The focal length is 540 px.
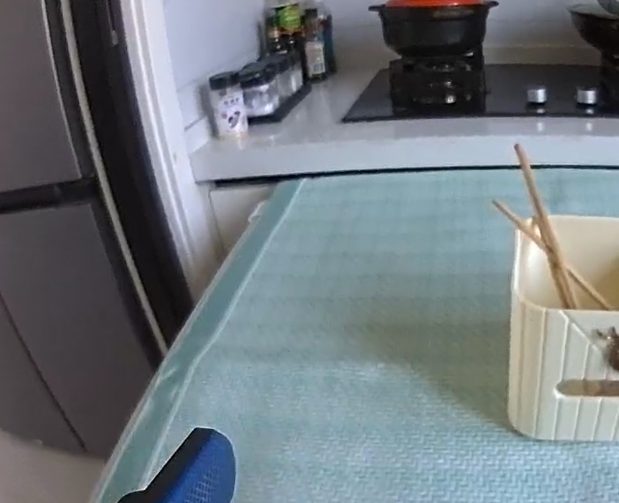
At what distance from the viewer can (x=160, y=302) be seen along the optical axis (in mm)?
1004

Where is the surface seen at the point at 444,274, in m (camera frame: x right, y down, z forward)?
(0.147, 0.024, 0.579)

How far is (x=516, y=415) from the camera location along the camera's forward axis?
0.365 m

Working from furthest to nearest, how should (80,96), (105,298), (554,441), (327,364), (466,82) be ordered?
(105,298), (466,82), (80,96), (327,364), (554,441)

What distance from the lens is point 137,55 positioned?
2.532ft

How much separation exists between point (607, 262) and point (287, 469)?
30.4 cm

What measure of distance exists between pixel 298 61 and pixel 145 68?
0.441 m

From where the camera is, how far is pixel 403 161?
2.684ft

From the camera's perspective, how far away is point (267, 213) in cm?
79.4

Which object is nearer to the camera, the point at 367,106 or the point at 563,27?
the point at 367,106

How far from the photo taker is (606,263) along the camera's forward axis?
39.1 cm

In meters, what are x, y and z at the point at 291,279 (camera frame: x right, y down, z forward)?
(-0.021, 0.031, 0.627)

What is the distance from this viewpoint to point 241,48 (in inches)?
43.54

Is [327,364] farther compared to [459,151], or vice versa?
[459,151]

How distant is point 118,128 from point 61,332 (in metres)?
0.551

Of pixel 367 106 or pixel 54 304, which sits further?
pixel 54 304

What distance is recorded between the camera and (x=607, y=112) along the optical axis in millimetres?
800

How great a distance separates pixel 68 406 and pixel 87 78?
87.9 cm

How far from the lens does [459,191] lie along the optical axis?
743 mm

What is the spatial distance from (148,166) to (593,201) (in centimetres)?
68.1

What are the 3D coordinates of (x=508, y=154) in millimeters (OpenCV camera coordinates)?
(292, -148, 768)

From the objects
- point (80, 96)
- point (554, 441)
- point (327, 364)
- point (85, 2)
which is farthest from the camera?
point (80, 96)

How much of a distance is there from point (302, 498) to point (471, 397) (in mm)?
160
